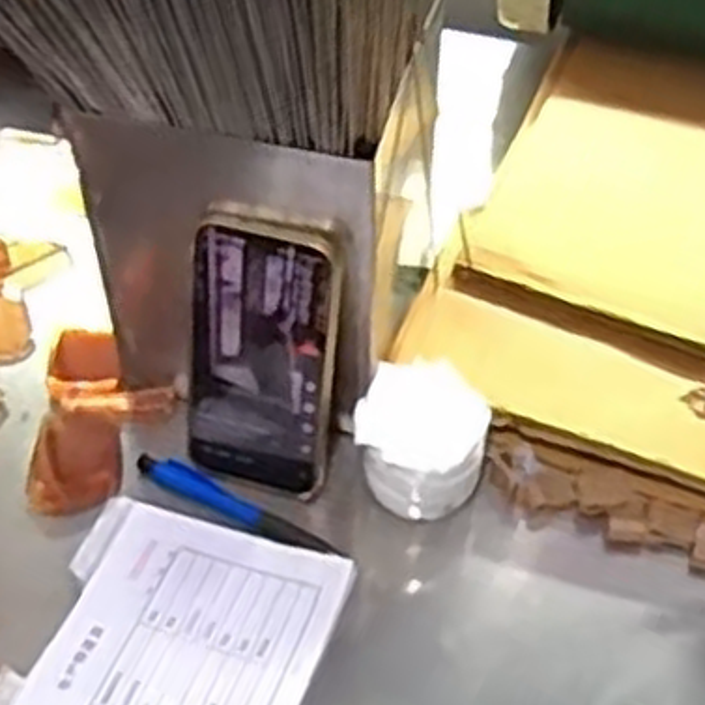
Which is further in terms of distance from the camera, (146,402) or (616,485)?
(146,402)

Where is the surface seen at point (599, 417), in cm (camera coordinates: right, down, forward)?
(13.6, 3.6, 67.3)

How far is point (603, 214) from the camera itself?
2.505ft

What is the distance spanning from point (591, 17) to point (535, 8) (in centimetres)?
4.0

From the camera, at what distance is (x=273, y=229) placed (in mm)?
601

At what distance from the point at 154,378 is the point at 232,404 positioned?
112 mm

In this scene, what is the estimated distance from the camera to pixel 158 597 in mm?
634

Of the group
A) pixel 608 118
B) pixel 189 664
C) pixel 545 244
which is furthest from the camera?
pixel 608 118

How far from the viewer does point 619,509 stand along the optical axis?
2.174ft

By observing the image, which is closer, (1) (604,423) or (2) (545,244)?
(1) (604,423)

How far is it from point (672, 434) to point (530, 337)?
0.100 m

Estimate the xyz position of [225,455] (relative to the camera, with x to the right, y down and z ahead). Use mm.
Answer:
(-69, 56, 678)

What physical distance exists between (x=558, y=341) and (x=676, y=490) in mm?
113

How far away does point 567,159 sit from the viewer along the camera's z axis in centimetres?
79.9

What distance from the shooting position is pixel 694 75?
855 millimetres

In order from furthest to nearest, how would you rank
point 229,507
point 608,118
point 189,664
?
point 608,118 → point 229,507 → point 189,664

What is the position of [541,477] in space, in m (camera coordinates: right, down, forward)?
(0.104, 0.069, 0.675)

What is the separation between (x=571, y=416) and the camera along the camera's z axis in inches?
26.48

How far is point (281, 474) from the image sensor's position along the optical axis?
66.8cm

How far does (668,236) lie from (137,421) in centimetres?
33.9

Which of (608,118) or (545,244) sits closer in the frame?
(545,244)

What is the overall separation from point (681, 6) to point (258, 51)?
0.439 meters

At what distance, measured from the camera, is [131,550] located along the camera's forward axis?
651 mm
